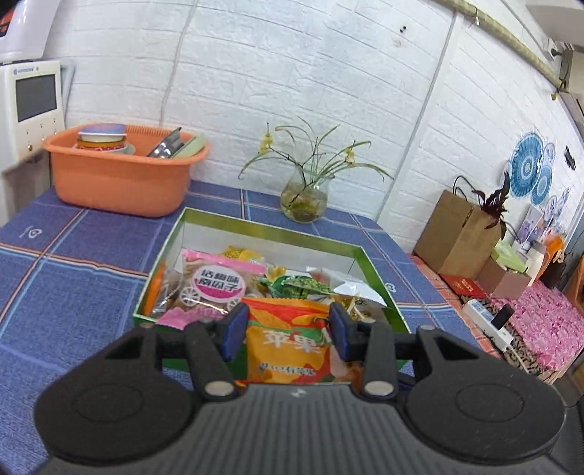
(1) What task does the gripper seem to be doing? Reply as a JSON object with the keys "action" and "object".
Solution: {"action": "moving into or out of a box", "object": "snack packet"}
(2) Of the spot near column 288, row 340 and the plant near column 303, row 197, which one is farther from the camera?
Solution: plant
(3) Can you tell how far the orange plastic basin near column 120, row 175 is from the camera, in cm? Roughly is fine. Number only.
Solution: 35
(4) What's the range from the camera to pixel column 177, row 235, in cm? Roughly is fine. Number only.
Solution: 34
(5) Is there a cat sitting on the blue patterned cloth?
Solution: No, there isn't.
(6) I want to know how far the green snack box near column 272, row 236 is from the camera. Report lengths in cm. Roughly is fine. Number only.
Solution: 40
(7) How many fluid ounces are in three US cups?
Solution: Three US cups hold 24 US fluid ounces.
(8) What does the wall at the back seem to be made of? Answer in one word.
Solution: Brick
